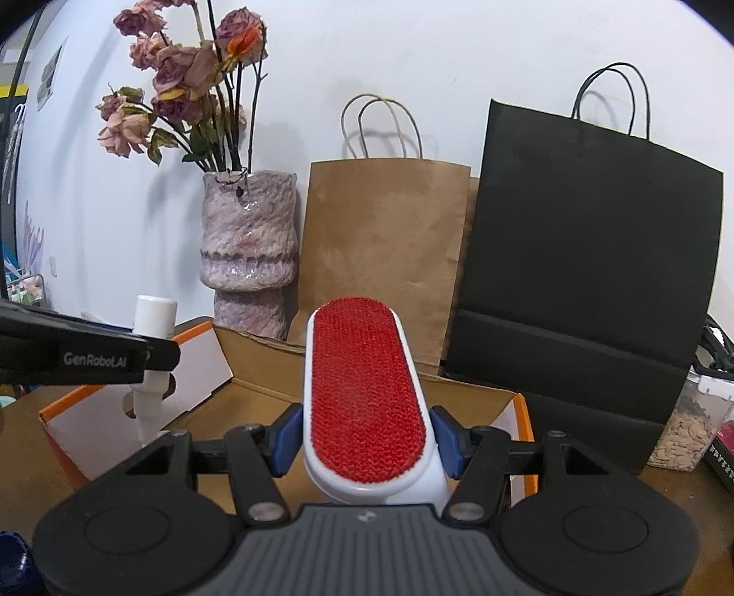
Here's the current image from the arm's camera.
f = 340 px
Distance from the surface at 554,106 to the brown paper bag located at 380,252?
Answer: Roughly 0.28 meters.
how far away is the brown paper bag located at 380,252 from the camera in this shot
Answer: Roughly 0.36 meters.
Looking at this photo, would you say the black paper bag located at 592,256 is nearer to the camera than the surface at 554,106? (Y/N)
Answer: Y.
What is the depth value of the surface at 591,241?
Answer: Roughly 0.24 meters.
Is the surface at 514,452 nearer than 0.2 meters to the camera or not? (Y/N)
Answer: Y.
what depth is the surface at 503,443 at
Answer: Roughly 0.09 meters.
